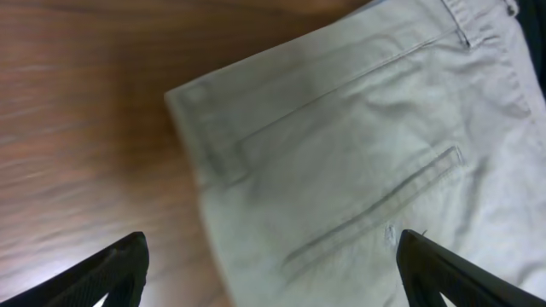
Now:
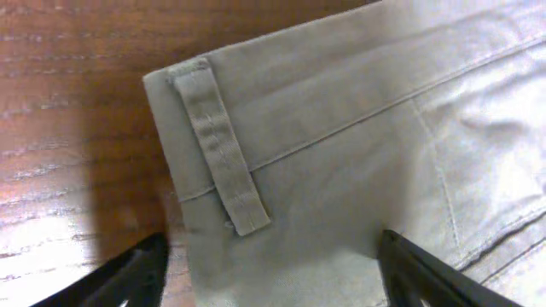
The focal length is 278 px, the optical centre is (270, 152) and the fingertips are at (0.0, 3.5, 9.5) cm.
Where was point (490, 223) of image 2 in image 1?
[397, 169]
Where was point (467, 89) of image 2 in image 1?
[369, 84]
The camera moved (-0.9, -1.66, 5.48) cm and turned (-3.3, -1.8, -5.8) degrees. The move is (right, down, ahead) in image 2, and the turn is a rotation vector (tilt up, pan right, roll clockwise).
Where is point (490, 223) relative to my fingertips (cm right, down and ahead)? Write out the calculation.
Same point in image 1: (397, 169)
Lens distortion: small
Corrected for the turn = (397, 169) rotated by (3.3, 1.8, 5.8) degrees = (406, 166)
Parallax in x = 406 - 490 = -84 px
Pixels from centre = 406 - 270 = 136 px
Depth = (focal length * move right - pixels from centre * move ahead) / parallax = (278 * (-0.9) - 136 * 5.48) / (-84) = (-250.2 - 745.28) / (-84) = -995.48 / (-84) = 11.9 cm
Right of the camera: about 9.6 cm
Down from the camera: about 3.1 cm
From the fingertips = (right, down, depth) - fingertips = (9.6, 3.1, 11.9) - (0.0, 3.5, 9.5) = (9.6, -0.4, 2.4) cm
Between the fingers? no
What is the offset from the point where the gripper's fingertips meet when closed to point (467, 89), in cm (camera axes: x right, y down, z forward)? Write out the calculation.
Same point in image 1: (369, 84)
Lens distortion: small
Corrected for the turn = (369, 84) rotated by (3.3, 1.8, 5.8) degrees = (388, 77)
Parallax in x = 388 - 467 = -79 px
Pixels from centre = 388 - 270 = 118 px
Depth = (focal length * move right - pixels from centre * move ahead) / parallax = (278 * (-0.9) - 118 * 5.48) / (-79) = (-250.2 - 646.64) / (-79) = -896.84 / (-79) = 11.4 cm
Right of the camera = (x - centre x) * depth / focal length = (467 - 270) * 11.4 / 278 = 8.1 cm
Down from the camera = (y - centre y) * depth / focal length = (89 - 152) * 11.4 / 278 = -2.6 cm
From the fingertips = (right, down, depth) - fingertips = (8.1, -2.6, 11.4) - (0.0, 3.5, 9.5) = (8.1, -6.1, 1.9) cm
Between the fingers? no
